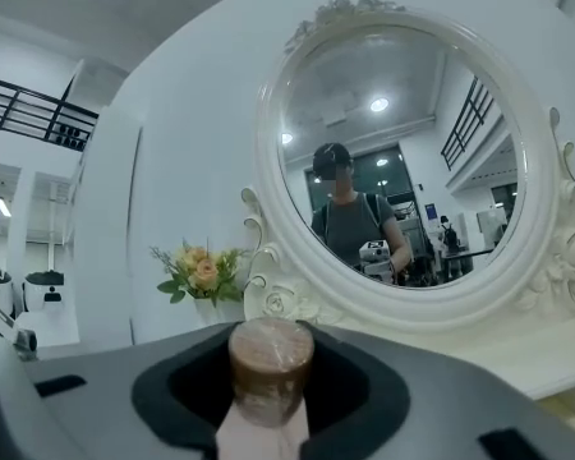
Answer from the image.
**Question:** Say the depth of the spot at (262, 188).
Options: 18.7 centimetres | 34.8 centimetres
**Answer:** 34.8 centimetres

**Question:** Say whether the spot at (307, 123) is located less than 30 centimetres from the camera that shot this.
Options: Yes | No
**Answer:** No

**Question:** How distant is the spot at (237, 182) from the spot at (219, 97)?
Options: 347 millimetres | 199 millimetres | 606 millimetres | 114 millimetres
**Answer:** 347 millimetres

